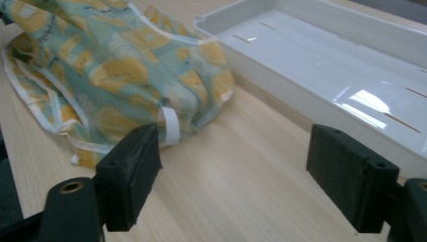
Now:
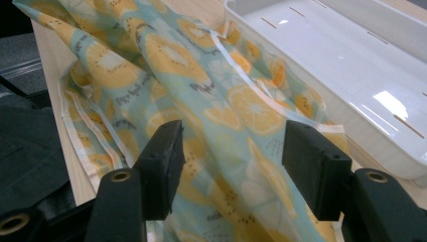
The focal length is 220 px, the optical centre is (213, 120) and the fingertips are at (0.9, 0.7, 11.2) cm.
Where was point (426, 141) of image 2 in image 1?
[423, 136]
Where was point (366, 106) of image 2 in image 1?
[348, 105]
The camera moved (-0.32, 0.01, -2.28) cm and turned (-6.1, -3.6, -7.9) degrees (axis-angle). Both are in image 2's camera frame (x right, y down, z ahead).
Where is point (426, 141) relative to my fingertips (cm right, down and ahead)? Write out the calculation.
In image 1: (423, 136)
Lens distortion: small
With the camera's turn undone = (423, 136) rotated by (6.1, 3.6, 7.9) degrees = (446, 144)
Parallax in x = 446 - 426 = 20 px
Pixels from centre = 446 - 213 = 233 px
Depth = (focal length × move right - pixels from centre × move ahead) / parallax = (220 × (-0.32) - 233 × (-2.28)) / 20 = (-70.4 - (-531.24)) / 20 = 460.84 / 20 = 23.0 cm
Right of the camera ≈ 22.5 cm
Down from the camera ≈ 2.2 cm
Offset = (right, down, depth) - fingertips = (22.5, 2.2, 23.0) - (0.9, 0.7, 11.2) = (21.6, 1.5, 11.8) cm
Between the fingers? no
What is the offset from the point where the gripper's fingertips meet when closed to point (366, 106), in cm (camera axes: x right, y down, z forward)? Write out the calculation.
In image 1: (348, 105)
Lens distortion: small
With the camera's turn undone = (348, 105) rotated by (6.1, 3.6, 7.9) degrees = (372, 101)
Parallax in x = 372 - 366 = 6 px, too small to triangulate
Estimated depth ≈ 25.8 cm
Right of the camera ≈ 18.2 cm
Down from the camera ≈ -1.7 cm
Offset = (right, down, depth) - fingertips = (18.2, -1.7, 25.8) - (0.9, 0.7, 11.2) = (17.3, -2.4, 14.6) cm
Between the fingers? no
